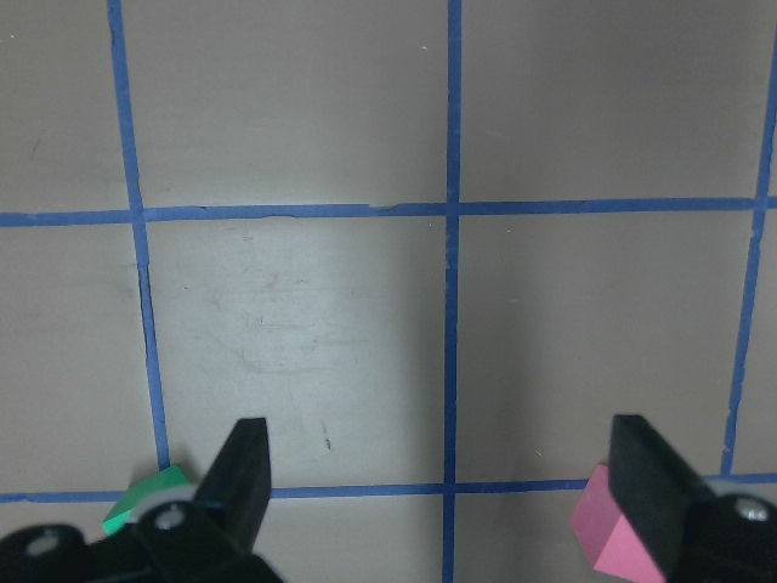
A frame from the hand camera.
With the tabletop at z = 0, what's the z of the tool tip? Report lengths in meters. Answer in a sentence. The tips are 0.287 meters up.
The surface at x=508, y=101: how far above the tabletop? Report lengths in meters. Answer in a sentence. Its height is 0.000 meters.
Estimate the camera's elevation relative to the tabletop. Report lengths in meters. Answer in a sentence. It's 0.432 meters up.
